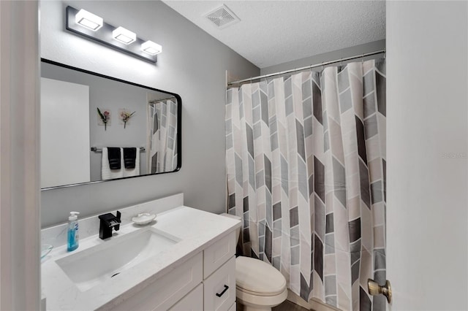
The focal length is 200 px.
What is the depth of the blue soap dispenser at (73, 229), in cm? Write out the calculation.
Endpoints: (73, 211), (72, 251)
Real size ≈ 19.3 cm
Size in pixels = √((73 − 72)² + (251 − 211)²) = 40 px
Distance = focal length × real size / size in pixels = 200 × 19.3 / 40 = 96.5 cm
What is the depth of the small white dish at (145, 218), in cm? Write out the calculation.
Endpoints: (131, 218), (155, 218)
Real size ≈ 14.4 cm
Size in pixels = 155 − 131 = 24 px
Distance = focal length × real size / size in pixels = 200 × 14.4 / 24 = 120.0 cm
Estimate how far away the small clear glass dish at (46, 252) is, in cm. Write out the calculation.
Endpoints: (43, 244), (43, 258)
Real size ≈ 5.9 cm
Size in pixels = 258 − 244 = 14 px
Distance = focal length × real size / size in pixels = 200 × 5.9 / 14 = 84.3 cm
